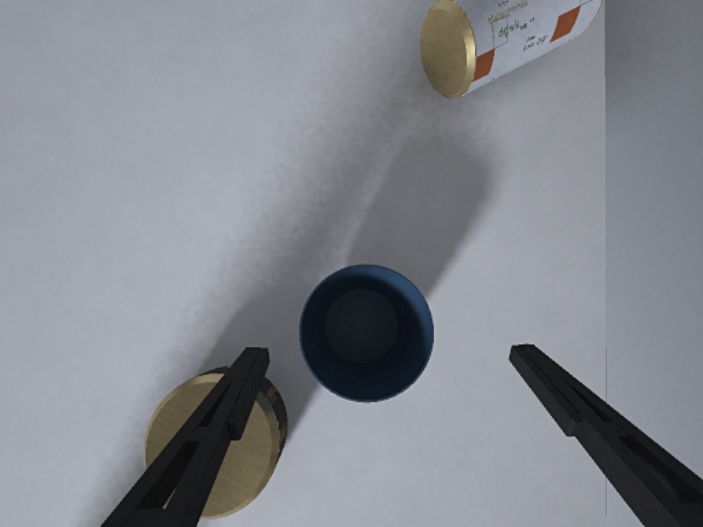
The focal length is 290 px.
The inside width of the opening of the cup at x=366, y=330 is 7.4 cm.
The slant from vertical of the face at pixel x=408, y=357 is 9°.
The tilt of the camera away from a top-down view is 9°.
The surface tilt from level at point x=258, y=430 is 0°.
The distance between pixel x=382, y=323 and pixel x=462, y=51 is 20.4 cm.
